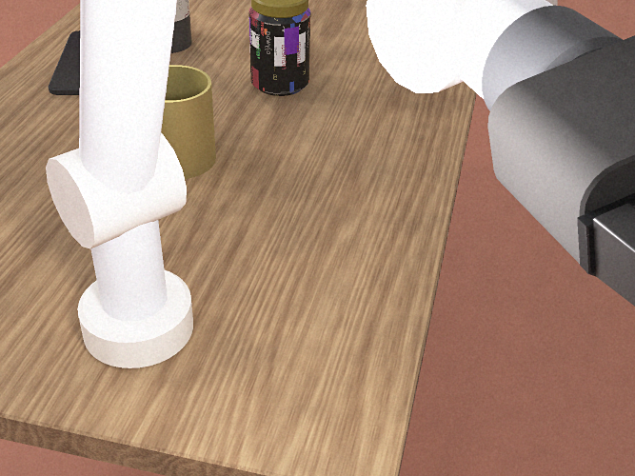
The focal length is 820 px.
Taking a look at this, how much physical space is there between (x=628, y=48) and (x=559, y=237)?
0.076m

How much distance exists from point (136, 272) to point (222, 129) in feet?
1.096

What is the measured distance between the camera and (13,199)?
0.775 meters

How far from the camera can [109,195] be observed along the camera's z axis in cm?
52.4

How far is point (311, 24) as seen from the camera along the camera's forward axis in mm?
1096

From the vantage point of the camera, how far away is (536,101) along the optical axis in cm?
28.1

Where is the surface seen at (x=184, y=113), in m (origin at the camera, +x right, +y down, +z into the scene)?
(-0.123, -0.115, 0.764)

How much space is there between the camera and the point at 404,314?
0.668 meters

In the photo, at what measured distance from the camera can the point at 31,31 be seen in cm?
242.4

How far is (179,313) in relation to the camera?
613 mm

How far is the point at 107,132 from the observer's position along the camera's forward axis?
0.485m

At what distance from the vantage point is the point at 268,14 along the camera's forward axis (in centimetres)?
87.9

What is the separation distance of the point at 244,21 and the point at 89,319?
604 millimetres

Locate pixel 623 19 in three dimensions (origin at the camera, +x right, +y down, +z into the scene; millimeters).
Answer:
(997, -713, 2642)

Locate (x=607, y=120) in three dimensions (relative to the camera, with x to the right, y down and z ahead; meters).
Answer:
(0.094, -0.038, 0.262)

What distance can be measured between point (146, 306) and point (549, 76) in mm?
388

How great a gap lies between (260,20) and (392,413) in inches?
18.95

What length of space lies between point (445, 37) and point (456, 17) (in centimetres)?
1.2
